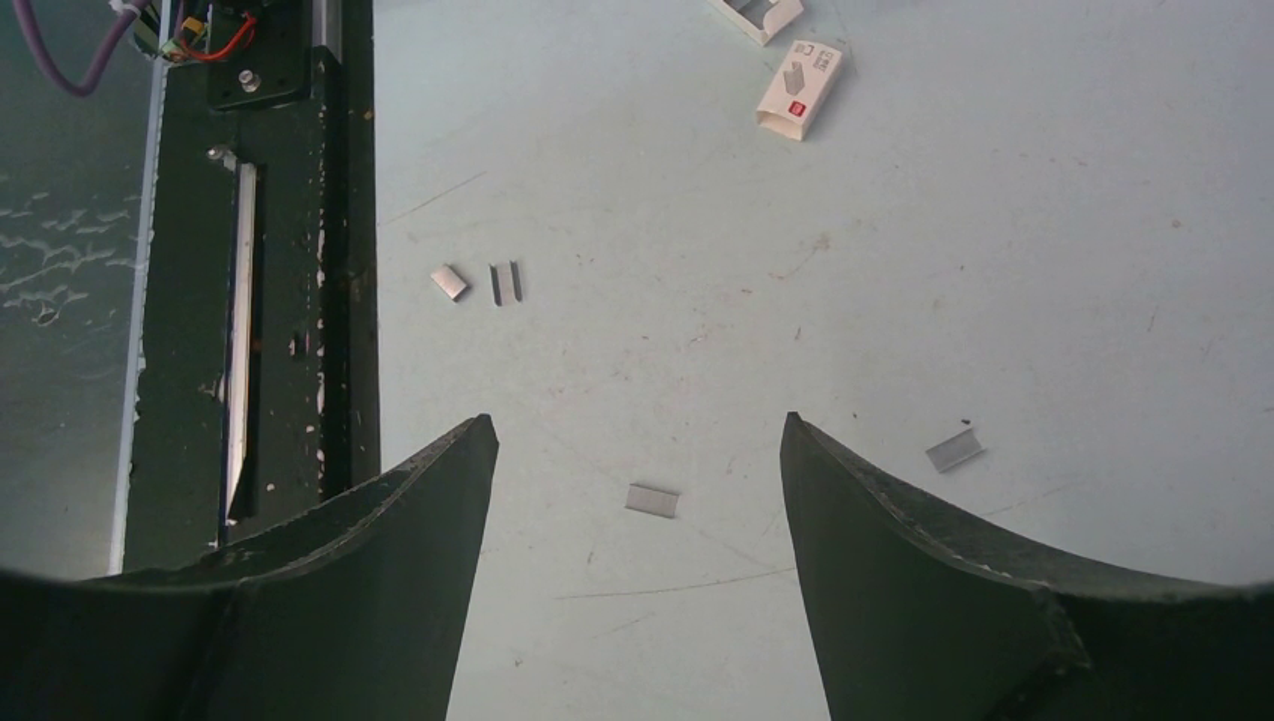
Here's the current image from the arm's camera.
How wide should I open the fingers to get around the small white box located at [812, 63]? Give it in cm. 3 cm.
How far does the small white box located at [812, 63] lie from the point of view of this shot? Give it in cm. 38 cm.
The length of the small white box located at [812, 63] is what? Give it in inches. 2 in.
